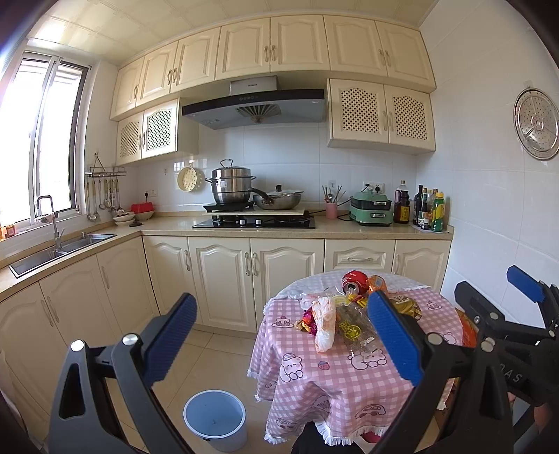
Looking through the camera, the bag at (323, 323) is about 42.4cm away.
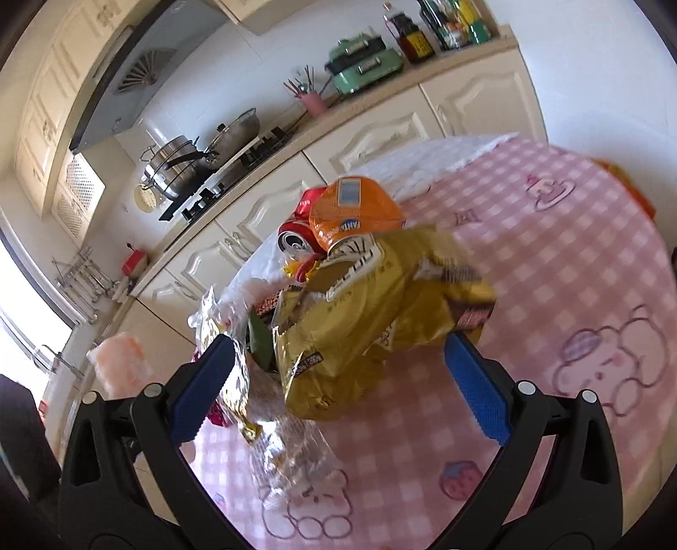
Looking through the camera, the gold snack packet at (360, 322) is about 10.9cm away.
